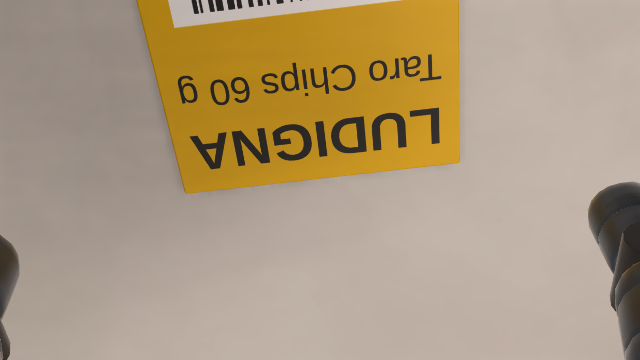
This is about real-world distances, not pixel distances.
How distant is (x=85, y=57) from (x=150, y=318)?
0.465 feet

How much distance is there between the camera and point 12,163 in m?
0.27

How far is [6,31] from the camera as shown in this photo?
23.8 centimetres

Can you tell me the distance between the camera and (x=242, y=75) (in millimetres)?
247

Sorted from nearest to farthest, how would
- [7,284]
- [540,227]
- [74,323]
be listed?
[7,284]
[540,227]
[74,323]

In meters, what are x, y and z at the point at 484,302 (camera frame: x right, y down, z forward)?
(0.088, 0.066, 0.309)

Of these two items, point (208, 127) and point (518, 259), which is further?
point (518, 259)

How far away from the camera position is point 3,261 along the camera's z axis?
0.13 meters

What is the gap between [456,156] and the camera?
10.50 inches

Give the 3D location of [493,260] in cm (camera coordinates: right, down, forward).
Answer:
(8.9, 4.1, 29.6)

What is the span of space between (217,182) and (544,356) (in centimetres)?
21.0

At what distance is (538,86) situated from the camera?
10.02 inches

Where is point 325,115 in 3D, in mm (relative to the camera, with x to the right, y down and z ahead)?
(2, -29, 256)

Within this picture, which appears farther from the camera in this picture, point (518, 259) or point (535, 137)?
point (518, 259)

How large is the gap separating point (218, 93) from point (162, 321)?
0.13 meters

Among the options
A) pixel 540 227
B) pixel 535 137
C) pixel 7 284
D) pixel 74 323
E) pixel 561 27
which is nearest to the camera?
pixel 7 284

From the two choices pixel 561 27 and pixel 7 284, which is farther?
pixel 561 27

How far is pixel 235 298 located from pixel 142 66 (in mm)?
129

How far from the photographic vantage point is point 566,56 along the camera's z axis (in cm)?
24.9

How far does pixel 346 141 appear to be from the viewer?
0.26 m

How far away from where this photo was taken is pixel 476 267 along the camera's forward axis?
29.8 centimetres

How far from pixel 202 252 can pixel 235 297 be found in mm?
32

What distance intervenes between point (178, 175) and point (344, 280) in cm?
10.0
